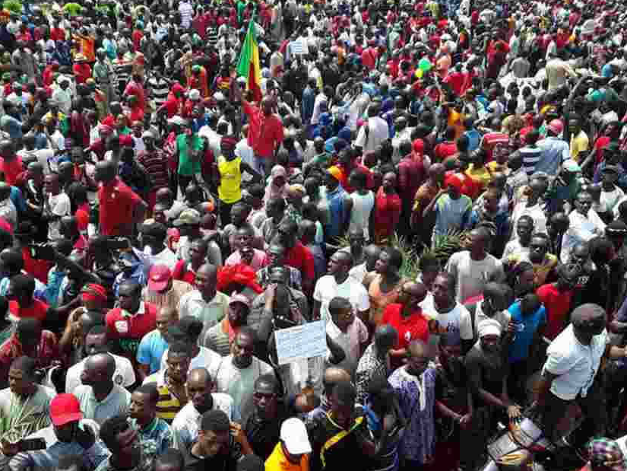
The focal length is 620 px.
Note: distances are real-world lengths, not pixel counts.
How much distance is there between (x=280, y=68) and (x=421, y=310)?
375 inches

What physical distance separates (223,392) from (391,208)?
3.20 metres

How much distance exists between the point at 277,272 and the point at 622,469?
2.67 m

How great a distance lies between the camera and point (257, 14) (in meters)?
20.0

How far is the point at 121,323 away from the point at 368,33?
12.9 metres

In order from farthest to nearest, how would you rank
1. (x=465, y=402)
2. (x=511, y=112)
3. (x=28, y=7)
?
(x=28, y=7) > (x=511, y=112) > (x=465, y=402)

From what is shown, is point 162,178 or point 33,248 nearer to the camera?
point 33,248

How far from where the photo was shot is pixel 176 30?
55.8ft

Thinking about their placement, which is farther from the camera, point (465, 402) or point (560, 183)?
point (560, 183)

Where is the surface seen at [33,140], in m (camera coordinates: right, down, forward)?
(-3.63, -1.23, 8.13)

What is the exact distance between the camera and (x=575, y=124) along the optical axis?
8.92 meters

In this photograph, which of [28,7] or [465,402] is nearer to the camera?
[465,402]

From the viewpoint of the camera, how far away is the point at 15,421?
12.4ft

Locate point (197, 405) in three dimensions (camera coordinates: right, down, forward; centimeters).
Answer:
(-71, 104, 382)

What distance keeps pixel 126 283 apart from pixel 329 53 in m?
10.1

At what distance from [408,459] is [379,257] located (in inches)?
63.1

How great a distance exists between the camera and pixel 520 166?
765 cm

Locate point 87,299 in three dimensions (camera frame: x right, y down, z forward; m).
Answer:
(-1.77, 0.50, 4.89)

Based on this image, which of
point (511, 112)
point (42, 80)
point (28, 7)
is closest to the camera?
point (511, 112)

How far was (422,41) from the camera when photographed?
15.6m

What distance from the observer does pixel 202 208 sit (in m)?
6.52

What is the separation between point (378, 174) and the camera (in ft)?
23.8

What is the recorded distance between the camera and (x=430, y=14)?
2020 centimetres
